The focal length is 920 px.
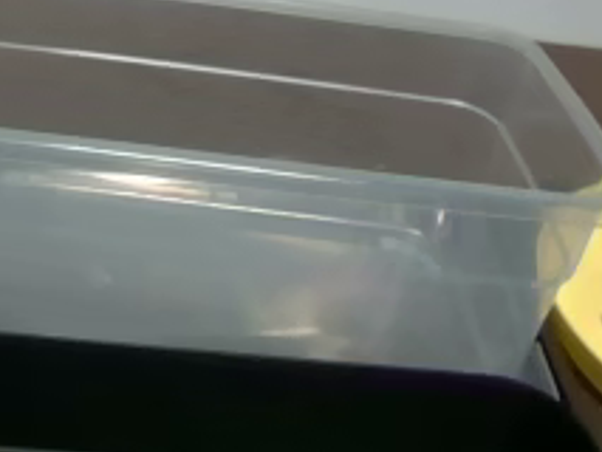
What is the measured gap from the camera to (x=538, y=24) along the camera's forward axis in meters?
0.622

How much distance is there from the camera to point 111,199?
0.865 feet

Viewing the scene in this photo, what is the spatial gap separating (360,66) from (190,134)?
7.6 centimetres

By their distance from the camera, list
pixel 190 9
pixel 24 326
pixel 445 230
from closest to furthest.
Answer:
pixel 445 230, pixel 24 326, pixel 190 9

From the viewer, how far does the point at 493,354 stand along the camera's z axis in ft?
1.016

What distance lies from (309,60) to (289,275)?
4.84 inches

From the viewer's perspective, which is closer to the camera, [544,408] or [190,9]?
[544,408]

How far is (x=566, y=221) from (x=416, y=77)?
124 millimetres

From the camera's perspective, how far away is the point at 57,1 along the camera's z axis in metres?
0.351

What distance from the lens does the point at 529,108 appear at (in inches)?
13.67

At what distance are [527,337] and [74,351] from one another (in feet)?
0.467

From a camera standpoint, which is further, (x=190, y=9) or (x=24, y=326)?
(x=190, y=9)

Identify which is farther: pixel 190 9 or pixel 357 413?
pixel 190 9

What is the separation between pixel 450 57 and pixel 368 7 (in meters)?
0.243

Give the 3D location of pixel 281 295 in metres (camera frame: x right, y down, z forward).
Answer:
(-0.007, 0.021, 0.288)

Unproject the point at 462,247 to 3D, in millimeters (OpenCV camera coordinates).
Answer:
(45, 6, 276)

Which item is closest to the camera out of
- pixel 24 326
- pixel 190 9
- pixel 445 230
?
pixel 445 230

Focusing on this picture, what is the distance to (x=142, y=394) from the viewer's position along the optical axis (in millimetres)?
289

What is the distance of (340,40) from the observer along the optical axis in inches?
14.56

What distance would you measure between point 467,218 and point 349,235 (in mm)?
34

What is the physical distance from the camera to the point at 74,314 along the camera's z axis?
0.969 feet

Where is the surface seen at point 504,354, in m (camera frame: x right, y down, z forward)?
(0.064, 0.041, 0.311)

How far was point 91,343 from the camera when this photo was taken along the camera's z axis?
280 mm
